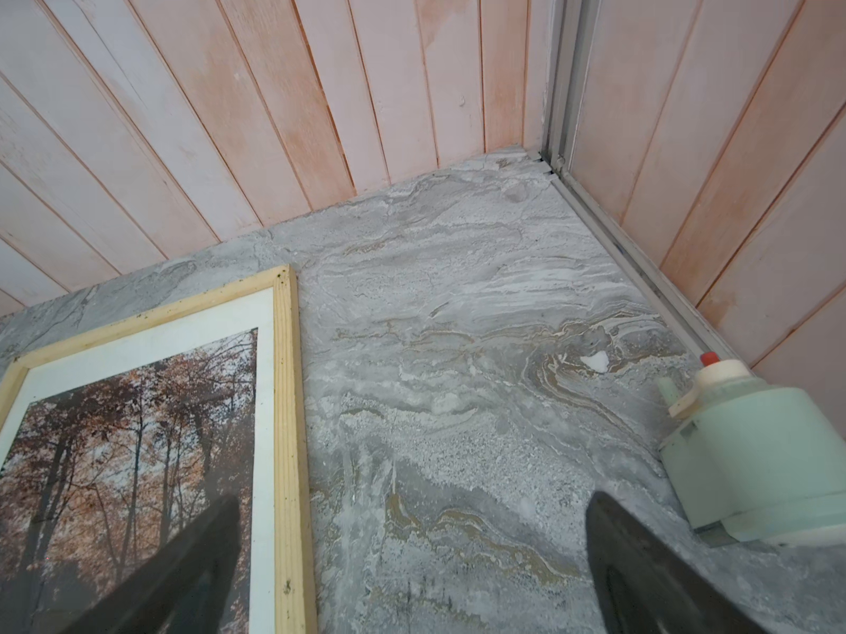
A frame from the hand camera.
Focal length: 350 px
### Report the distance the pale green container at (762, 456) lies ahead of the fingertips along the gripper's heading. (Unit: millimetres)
60

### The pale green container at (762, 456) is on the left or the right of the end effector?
right

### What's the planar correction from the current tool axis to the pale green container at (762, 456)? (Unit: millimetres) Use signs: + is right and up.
[172, -48]

